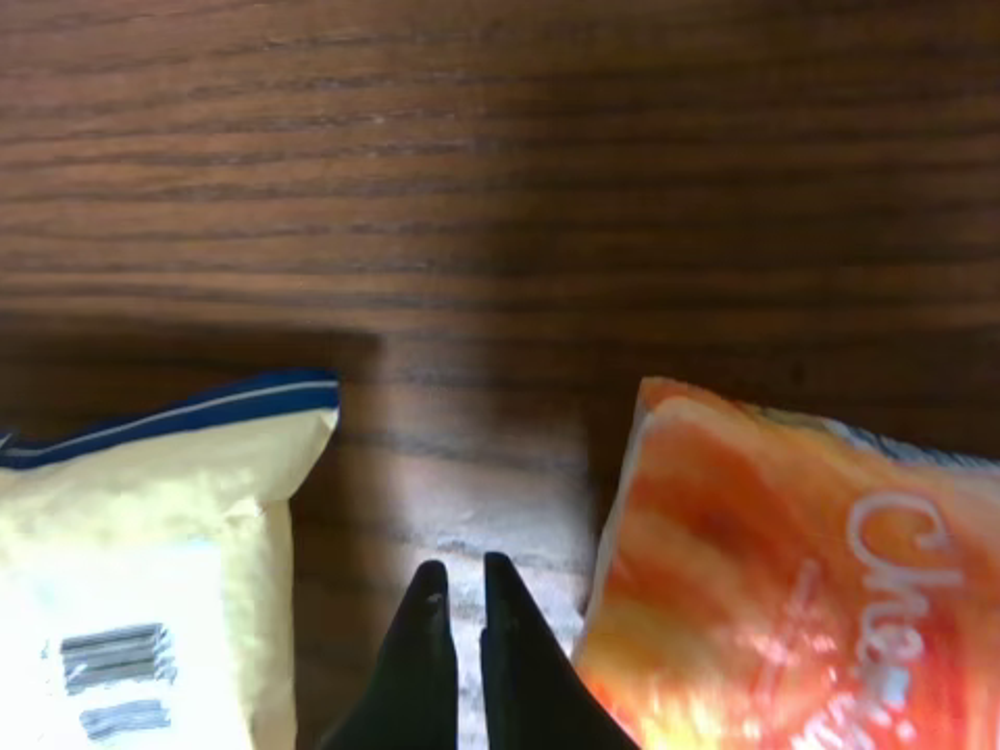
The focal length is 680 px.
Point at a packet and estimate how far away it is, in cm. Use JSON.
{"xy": [859, 584], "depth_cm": 8.6}
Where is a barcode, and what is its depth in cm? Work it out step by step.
Position in the image: (117, 663)
Opposite edges: (67, 691), (176, 673)
Size in pixels = √((176 - 67)² + (691 - 673)²) = 110 px
Physical size ≈ 1.6 cm
Depth = focal length × physical size / size in pixels = 680 × 1.6 / 110 = 9.9 cm
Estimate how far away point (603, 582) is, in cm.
9.3
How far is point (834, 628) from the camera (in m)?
0.086
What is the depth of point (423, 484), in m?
0.127
